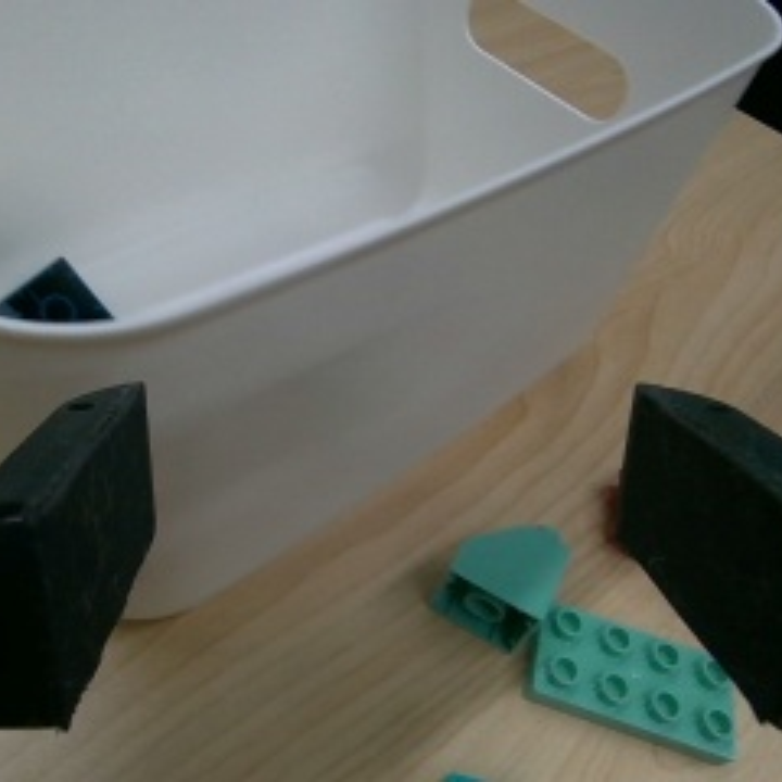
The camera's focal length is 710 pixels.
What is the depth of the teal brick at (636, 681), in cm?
21.1
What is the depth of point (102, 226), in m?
0.308
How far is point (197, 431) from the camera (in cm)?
13.9
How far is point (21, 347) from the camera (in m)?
0.105
